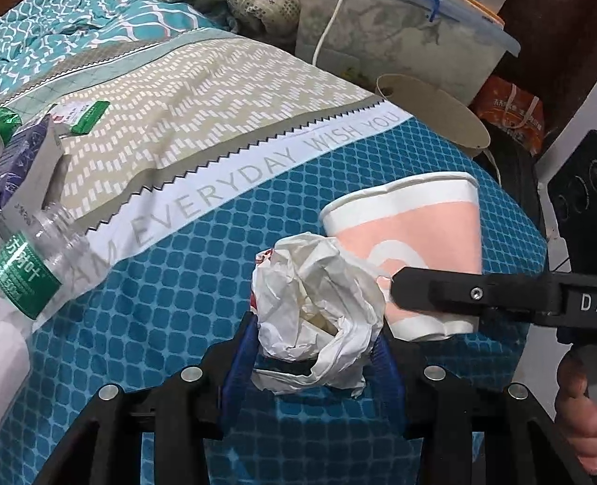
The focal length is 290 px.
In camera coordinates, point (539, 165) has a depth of 35.0 in.
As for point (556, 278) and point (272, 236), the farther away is point (272, 236).
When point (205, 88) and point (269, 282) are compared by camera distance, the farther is point (205, 88).
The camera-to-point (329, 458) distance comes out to 4.3 in.
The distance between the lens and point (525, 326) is 6.8 in.
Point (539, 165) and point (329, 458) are 53.0 in apart.
